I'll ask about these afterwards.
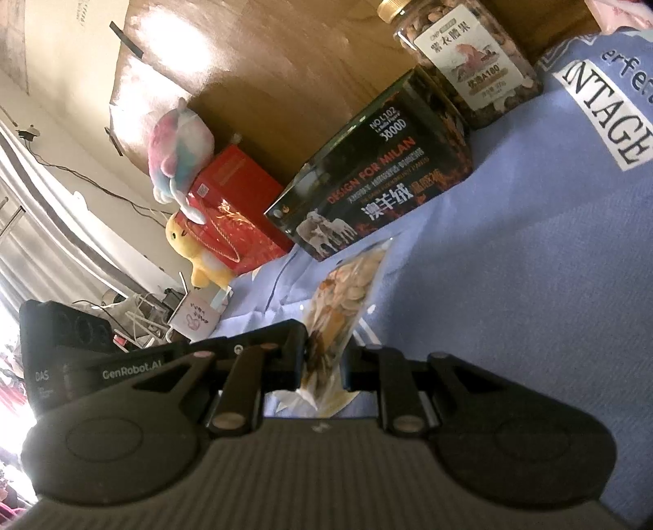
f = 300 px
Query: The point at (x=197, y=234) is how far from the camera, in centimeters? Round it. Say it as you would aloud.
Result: Fifty-eight centimetres.
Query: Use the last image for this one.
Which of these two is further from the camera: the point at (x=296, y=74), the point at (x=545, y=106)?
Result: The point at (x=296, y=74).
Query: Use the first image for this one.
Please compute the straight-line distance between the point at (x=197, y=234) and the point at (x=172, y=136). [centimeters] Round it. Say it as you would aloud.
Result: Twenty-two centimetres.
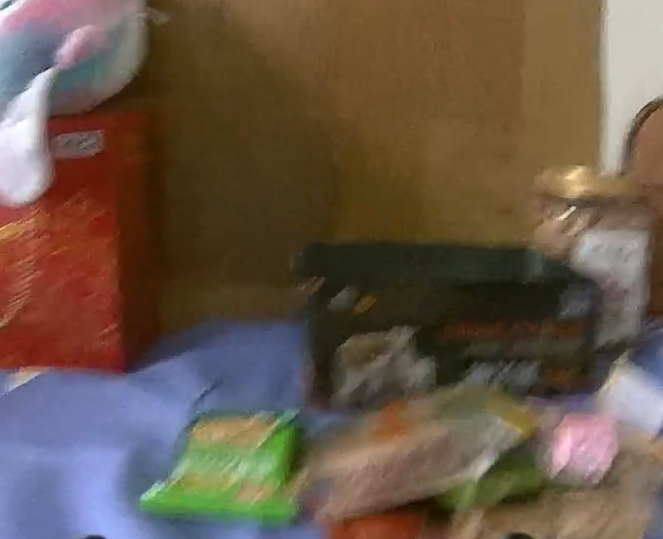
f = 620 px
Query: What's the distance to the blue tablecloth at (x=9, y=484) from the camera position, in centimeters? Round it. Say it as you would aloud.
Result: Twenty-nine centimetres.
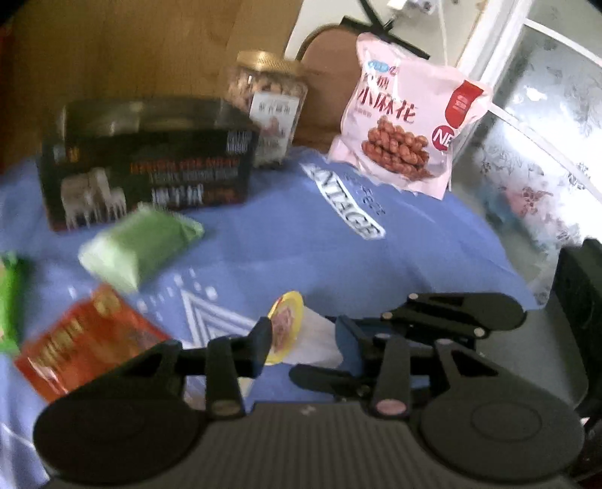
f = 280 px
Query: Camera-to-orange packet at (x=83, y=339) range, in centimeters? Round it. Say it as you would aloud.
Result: Twelve centimetres.
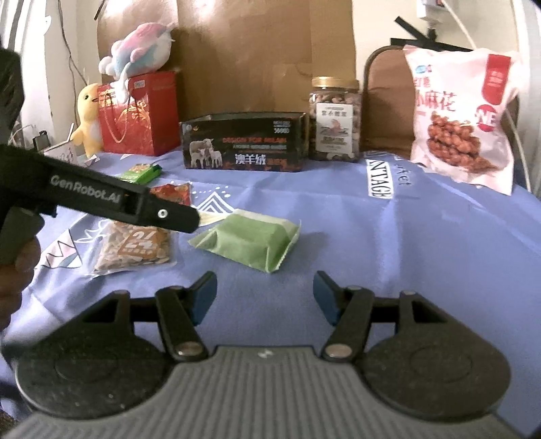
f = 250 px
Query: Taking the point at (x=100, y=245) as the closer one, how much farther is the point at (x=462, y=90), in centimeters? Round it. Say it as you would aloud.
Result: Four centimetres.
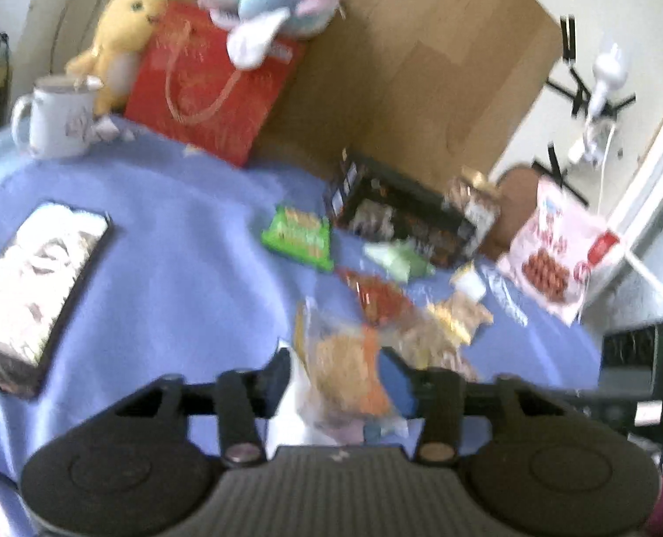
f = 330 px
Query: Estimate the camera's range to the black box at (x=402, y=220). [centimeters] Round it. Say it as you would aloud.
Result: Forty-two centimetres.
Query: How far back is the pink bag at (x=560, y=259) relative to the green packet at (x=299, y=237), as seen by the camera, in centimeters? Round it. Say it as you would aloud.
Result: Twenty-two centimetres.
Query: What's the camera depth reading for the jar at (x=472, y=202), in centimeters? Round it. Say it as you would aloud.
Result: Fifty-one centimetres.
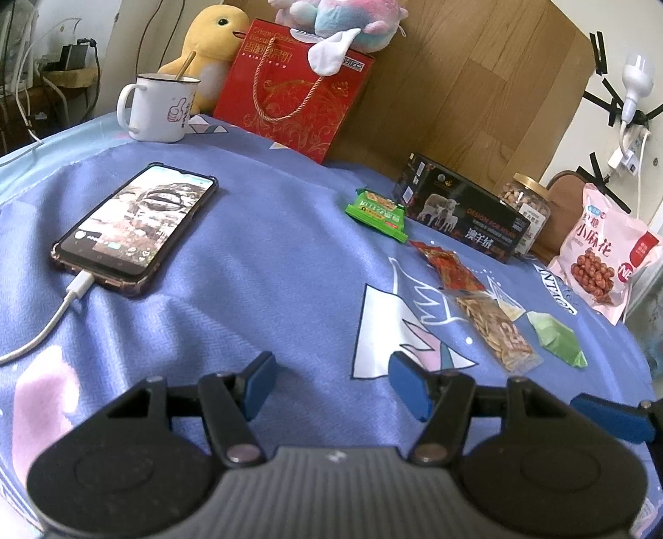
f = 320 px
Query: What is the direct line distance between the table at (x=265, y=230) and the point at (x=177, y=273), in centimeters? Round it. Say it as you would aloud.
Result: Nine centimetres.
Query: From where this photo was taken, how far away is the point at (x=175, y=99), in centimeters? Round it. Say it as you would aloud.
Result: Thirty-one centimetres.
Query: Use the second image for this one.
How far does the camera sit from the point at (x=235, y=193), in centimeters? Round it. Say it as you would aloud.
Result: Fifty-four centimetres.
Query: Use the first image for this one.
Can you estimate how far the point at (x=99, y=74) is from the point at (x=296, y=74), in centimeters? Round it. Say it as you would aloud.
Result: Fifty-two centimetres.
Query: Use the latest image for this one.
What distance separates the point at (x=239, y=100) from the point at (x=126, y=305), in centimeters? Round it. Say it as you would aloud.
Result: Forty-two centimetres.
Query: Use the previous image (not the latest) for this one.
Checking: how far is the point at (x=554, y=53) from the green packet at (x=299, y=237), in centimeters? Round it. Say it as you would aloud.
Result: Sixty-one centimetres.
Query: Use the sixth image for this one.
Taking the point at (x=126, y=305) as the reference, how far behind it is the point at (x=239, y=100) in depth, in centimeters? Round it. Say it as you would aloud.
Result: Thirty centimetres.
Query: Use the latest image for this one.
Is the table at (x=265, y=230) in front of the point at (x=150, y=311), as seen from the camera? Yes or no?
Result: No.
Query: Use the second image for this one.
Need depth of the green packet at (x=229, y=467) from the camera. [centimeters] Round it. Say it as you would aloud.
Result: Twenty-eight centimetres.
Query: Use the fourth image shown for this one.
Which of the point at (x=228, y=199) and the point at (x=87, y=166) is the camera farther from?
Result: The point at (x=87, y=166).
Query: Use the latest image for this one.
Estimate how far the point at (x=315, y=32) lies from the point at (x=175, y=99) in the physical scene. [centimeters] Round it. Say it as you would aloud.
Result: Twenty-four centimetres.
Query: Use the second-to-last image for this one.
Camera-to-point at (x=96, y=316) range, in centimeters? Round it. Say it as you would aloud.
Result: Sixteen centimetres.
